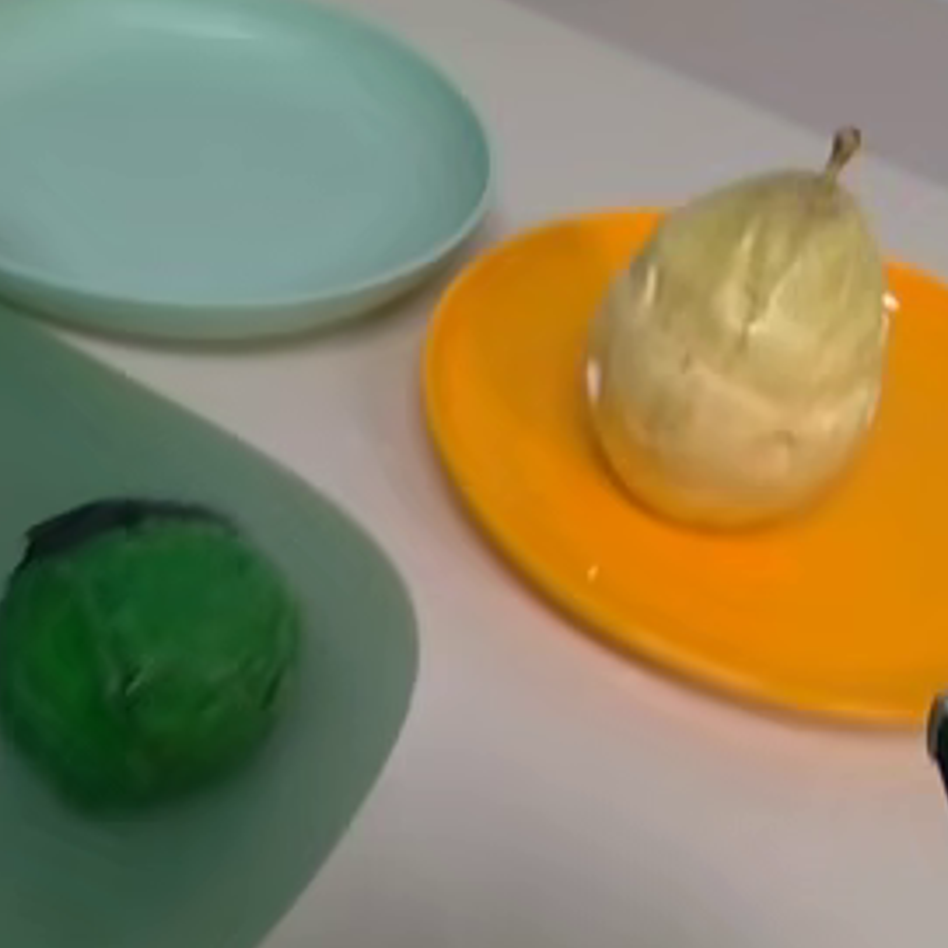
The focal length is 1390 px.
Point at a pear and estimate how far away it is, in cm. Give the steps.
Pixel: (743, 330)
Opposite edges: (710, 195), (772, 518)
Span in the image = sqrt((772 - 710)**2 + (518 - 195)**2) = 329 px
Real span ~ 7.7 cm
Distance = focal length * real span / span in the image = 1390 * 7.7 / 329 = 32.5 cm
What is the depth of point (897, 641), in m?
0.323
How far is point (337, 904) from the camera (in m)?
0.263
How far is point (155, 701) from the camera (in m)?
0.239
